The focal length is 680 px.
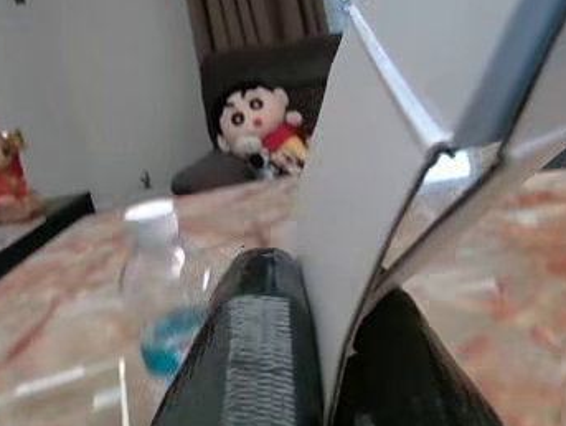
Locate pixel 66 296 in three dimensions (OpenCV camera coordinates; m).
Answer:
(-0.238, 0.092, 0.715)

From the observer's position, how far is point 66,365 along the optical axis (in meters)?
0.536

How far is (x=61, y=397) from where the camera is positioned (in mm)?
482

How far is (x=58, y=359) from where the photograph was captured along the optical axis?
55.6 centimetres

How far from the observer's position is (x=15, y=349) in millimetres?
598

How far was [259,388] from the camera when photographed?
0.060 m

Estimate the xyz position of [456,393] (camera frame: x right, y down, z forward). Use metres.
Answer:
(0.016, 0.017, 0.063)

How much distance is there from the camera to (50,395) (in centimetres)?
49.0

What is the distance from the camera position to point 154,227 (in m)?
0.369

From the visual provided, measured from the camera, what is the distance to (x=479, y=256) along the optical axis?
575mm

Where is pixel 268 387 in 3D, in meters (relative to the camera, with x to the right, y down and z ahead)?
(-0.001, 0.016, 0.060)

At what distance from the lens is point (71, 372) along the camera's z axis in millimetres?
522
